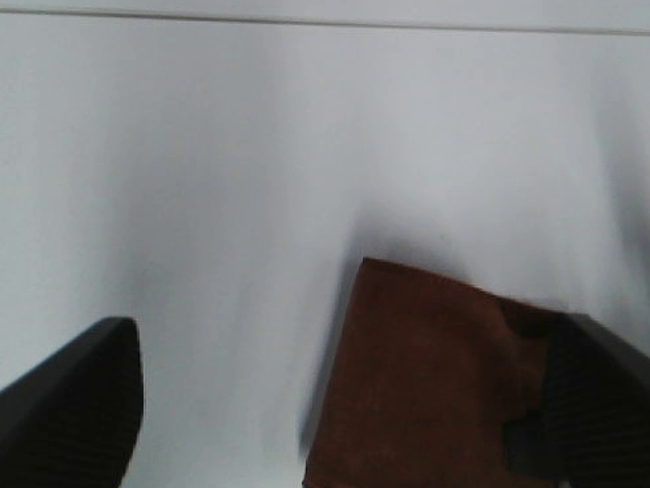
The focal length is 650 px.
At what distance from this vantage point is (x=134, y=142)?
32.3cm

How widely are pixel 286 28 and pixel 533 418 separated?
243 millimetres

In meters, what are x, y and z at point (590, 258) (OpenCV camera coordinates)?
(0.157, 0.008, 0.388)

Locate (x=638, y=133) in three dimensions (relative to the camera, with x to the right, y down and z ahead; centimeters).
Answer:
(19.7, -6.9, 40.5)

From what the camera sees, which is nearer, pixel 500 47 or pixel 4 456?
pixel 4 456

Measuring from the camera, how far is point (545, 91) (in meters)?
0.388

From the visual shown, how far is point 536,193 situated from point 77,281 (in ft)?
0.829

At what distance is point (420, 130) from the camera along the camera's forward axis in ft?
1.195

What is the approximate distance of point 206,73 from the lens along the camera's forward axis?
0.334m

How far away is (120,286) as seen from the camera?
1.042ft

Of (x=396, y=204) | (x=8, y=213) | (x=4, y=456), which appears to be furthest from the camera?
(x=396, y=204)

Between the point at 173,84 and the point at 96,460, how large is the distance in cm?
25.6

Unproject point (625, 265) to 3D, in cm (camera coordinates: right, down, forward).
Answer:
(18.0, 1.3, 39.4)

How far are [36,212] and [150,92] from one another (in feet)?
0.257

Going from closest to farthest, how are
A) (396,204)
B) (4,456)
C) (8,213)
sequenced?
(4,456)
(8,213)
(396,204)

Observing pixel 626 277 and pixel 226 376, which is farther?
pixel 626 277

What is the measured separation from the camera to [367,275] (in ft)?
1.115

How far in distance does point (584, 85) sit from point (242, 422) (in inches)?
10.99

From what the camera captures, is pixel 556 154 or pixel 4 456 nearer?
pixel 4 456

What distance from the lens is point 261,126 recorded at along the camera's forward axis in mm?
340

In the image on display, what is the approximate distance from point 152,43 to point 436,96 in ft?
0.517

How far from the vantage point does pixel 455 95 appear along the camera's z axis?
0.372 metres

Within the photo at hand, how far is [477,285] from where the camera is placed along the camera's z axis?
1.197ft
